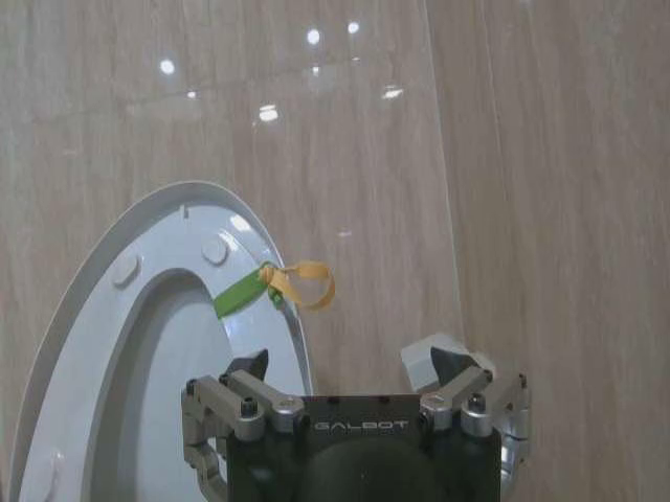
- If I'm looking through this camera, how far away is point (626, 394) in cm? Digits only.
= 33.4
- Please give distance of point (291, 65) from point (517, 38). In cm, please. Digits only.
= 45.6
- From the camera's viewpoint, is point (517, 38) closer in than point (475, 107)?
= Yes.
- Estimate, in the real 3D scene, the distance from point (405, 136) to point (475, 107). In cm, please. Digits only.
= 15.3
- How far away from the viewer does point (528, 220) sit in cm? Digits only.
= 48.0
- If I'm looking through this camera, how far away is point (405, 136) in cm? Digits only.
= 72.6
